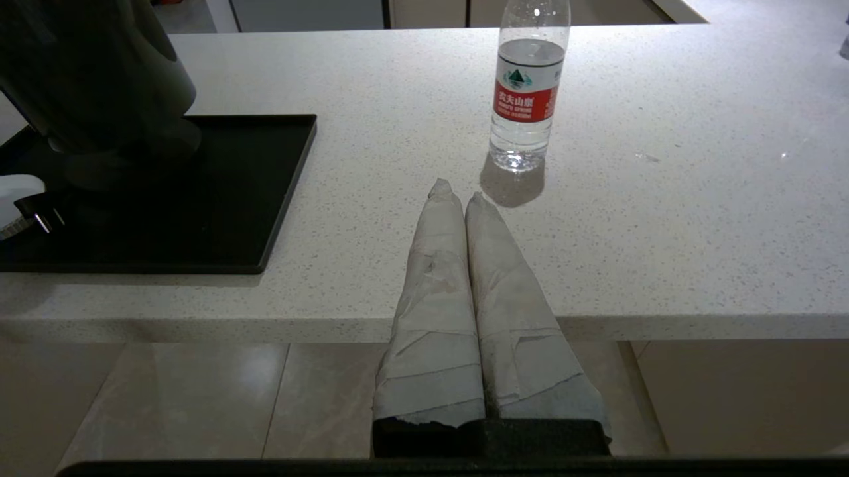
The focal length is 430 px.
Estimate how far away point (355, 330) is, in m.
0.345
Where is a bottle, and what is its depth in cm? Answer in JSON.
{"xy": [538, 18], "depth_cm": 35.7}
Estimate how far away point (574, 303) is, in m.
0.341
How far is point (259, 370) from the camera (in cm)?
118.0
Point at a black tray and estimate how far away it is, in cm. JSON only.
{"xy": [199, 226], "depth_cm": 41.0}
